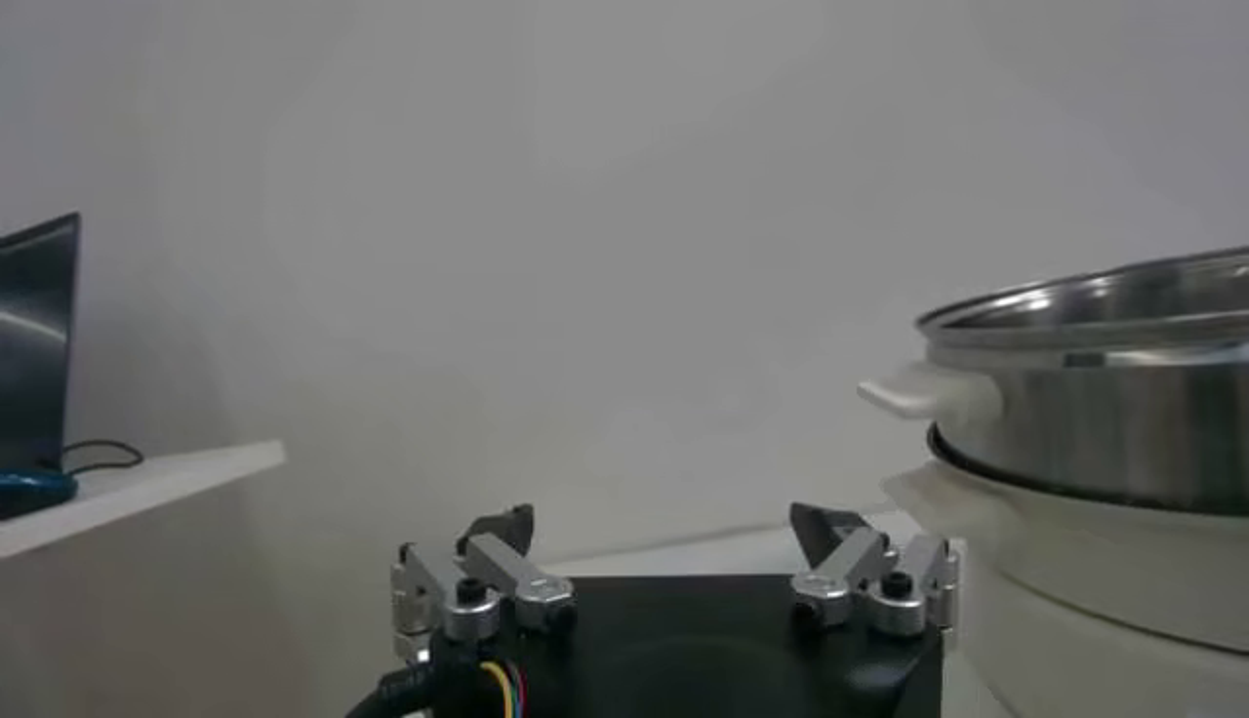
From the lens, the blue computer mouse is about 39.0cm away.
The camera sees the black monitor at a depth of 65.6cm.
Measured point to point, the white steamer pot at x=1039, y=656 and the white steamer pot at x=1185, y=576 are 8.6cm apart.
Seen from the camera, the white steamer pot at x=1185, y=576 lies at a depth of 24.3cm.
